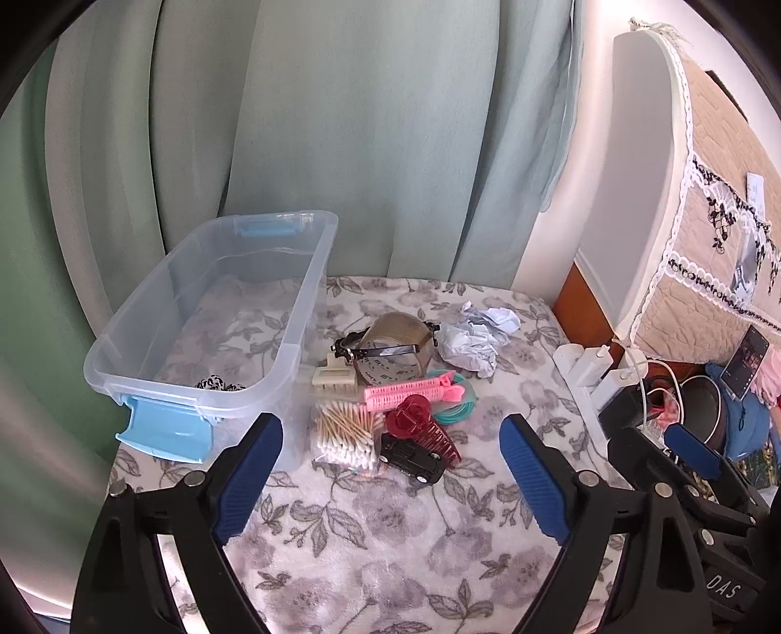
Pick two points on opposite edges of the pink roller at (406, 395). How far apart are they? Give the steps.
Real size ≈ 10.0 cm
Edges: (366, 403), (460, 385)
Size in pixels = √((460 − 366)² + (403 − 385)²) = 96 px
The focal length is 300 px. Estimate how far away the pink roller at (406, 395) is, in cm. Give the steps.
Depth = focal length × real size / size in pixels = 300 × 10.0 / 96 = 31.2 cm
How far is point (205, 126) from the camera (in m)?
0.277
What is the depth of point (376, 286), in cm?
50.5
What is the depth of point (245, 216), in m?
0.359
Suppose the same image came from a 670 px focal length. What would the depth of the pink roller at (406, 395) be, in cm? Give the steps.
Depth = focal length × real size / size in pixels = 670 × 10.0 / 96 = 69.8 cm
